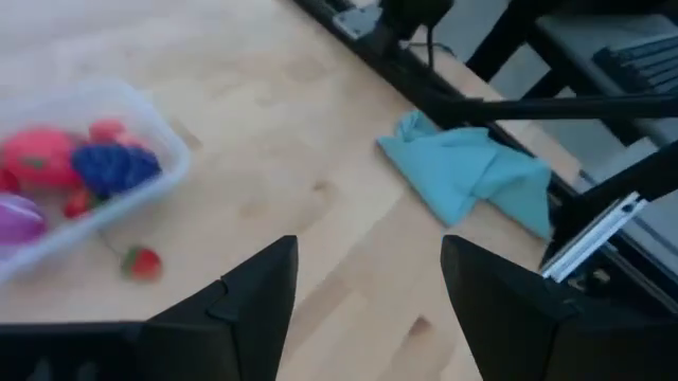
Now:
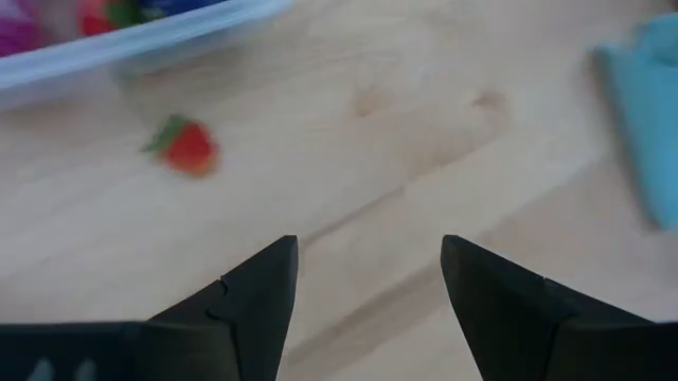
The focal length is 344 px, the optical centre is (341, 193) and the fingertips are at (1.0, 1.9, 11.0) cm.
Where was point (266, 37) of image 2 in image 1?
[182, 187]
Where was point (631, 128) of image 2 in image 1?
[408, 176]
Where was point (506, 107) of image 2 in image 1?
[333, 187]
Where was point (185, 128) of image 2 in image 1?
[141, 252]
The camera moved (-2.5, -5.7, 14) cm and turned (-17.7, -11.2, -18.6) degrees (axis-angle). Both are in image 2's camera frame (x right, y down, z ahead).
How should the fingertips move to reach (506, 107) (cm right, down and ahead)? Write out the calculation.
Same point in image 1: (333, 187)
Lens distortion: small
Without the rotation = (333, 187) rotated by (17.7, 11.2, 18.6) degrees = (422, 86)
Disparity in x = 422 - 506 = -84 px
Pixels from centre = 422 - 341 = 81 px
Depth = (focal length * move right - pixels from centre * move ahead) / disparity = (344 * (-2.5) - 81 * 14) / (-84) = (-860 - 1134) / (-84) = -1994 / (-84) = 23.7 cm
Right of the camera: about 11.5 cm
Down from the camera: about -6.0 cm
From the fingertips = (right, down, depth) - fingertips = (11.5, -6.0, 23.7) - (1.0, 1.9, 11.0) = (10.5, -7.9, 12.7) cm
Between the fingers? no
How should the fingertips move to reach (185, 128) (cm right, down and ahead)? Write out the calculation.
Same point in image 1: (141, 252)
Lens distortion: small
Without the rotation = (141, 252) rotated by (17.7, 11.2, 18.6) degrees = (228, 94)
Disparity in x = 228 - 185 = 43 px
Pixels from centre = 228 - 341 = -113 px
Depth = (focal length * move right - pixels from centre * move ahead) / disparity = (344 * (-2.5) - (-113) * 14) / 43 = (-860 - (-1582)) / 43 = 722 / 43 = 16.8 cm
Right of the camera = (x - centre x) * depth / focal length = (185 - 341) * 16.8 / 344 = -7.6 cm
Down from the camera = (y - centre y) * depth / focal length = (128 - 193) * 16.8 / 344 = -3.2 cm
From the fingertips = (right, down, depth) - fingertips = (-7.6, -3.2, 16.8) - (1.0, 1.9, 11.0) = (-8.6, -5.1, 5.8) cm
Between the fingers? no
